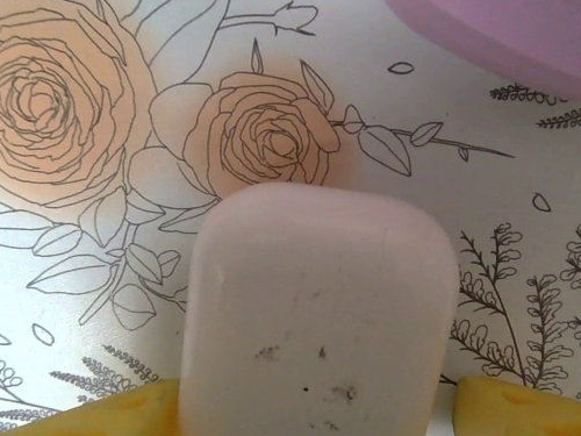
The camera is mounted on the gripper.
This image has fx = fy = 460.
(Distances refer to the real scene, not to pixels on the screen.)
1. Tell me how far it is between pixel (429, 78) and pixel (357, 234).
Roughly 0.034 meters.
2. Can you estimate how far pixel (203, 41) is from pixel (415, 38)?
Around 0.037 meters.
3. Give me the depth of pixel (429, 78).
Around 0.079 meters.
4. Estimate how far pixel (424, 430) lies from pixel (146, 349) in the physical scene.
I'd say 0.057 meters.
